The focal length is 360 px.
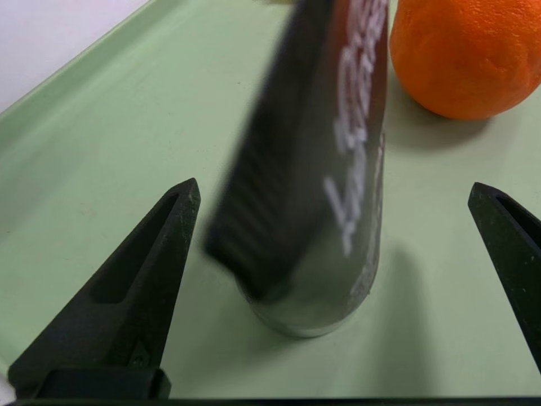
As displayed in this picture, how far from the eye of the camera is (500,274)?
9.8cm

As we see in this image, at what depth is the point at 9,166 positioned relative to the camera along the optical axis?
0.181m

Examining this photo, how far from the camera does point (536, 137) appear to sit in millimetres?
173

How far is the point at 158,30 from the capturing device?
0.727 feet

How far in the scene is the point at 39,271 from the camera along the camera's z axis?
15.5 centimetres

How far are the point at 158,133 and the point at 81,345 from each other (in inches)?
5.28

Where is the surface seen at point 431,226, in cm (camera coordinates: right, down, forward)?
(7.1, 1.1, 15.3)

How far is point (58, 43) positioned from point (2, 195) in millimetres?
106

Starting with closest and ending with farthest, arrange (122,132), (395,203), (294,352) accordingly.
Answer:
1. (294,352)
2. (395,203)
3. (122,132)

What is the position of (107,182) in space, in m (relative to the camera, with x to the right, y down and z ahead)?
(-0.074, -0.009, 0.174)

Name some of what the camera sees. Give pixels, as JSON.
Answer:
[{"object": "tube", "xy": [311, 170]}]

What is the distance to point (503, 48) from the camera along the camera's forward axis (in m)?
0.129

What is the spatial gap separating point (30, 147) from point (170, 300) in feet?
0.449

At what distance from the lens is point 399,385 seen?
12.5 cm

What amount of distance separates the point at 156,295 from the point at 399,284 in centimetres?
9.6

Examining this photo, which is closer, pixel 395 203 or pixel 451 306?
pixel 451 306

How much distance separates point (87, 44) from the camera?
0.224m

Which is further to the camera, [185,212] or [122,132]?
[122,132]
